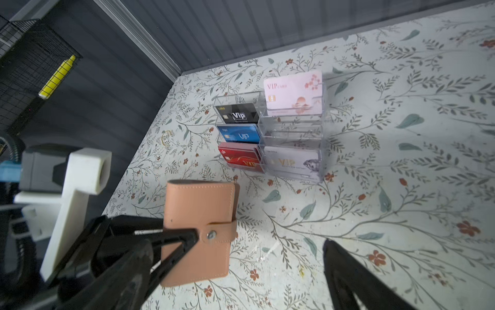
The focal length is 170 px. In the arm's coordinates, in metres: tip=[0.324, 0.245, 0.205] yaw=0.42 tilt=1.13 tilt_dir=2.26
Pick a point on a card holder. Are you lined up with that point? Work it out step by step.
Card holder: at (200, 202)
Spot straight below the gripper: (306, 265)
Gap right in the image: about -0.067 m
Gap up in the image: about 0.047 m
Image right, in the arm's axes = (cos(yaw), sin(yaw)) = (cos(0.42), sin(0.42)) = (0.913, 0.408)
Image up, in the arm's axes = (-sin(yaw), cos(yaw)) = (-0.408, 0.913)
Move = gap right * image right + gap up * image up = -0.067 * (0.913, 0.408) + 0.047 * (-0.408, 0.913) = (-0.080, 0.016) m
Target = tip + move = (0.324, 0.245) + (-0.080, 0.016) = (0.244, 0.261) m
Length of the move = sqrt((-0.080)^2 + 0.016^2) = 0.082 m
Lined up (within 0.02 m)? 0.082 >= 0.02, so no
